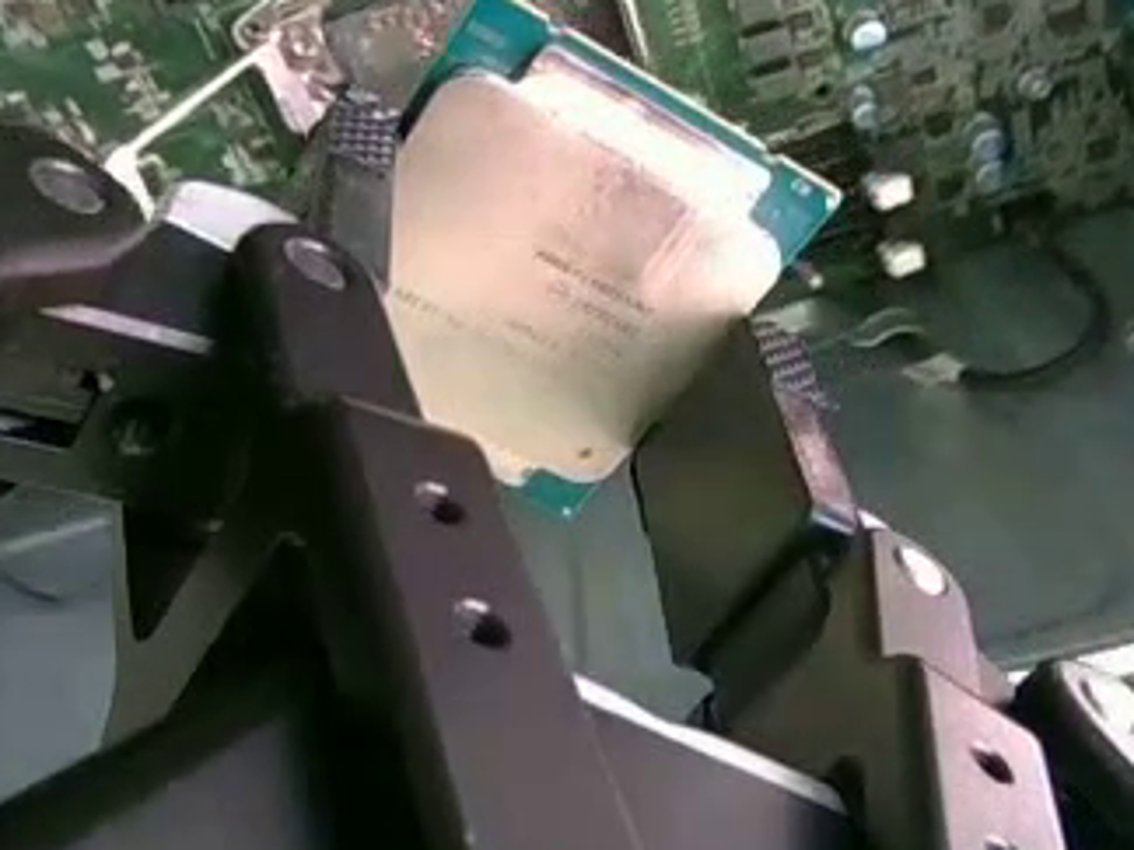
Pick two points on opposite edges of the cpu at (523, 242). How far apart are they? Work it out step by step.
Physical size ≈ 4.0 cm
Edge pixels: (394, 161), (703, 354)
Size in pixels = √((703 − 394)² + (354 − 161)²) = 364 px
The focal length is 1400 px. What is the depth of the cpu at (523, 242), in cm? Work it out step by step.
Distance = focal length × physical size ÷ size in pixels = 1400 × 4.0 ÷ 364 = 15.4 cm
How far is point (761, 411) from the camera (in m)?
0.141
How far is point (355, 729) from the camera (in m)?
0.074
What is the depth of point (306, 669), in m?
0.079
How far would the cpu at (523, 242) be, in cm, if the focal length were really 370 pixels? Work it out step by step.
Distance = focal length × physical size ÷ size in pixels = 370 × 4.0 ÷ 364 = 4.1 cm
